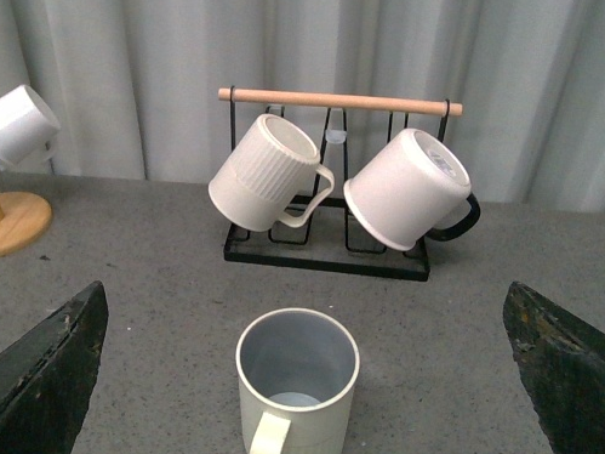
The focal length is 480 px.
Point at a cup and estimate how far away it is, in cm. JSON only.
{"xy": [297, 386], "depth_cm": 39.7}
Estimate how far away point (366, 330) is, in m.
0.457
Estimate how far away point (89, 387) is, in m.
0.090
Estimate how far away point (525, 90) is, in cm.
58.5
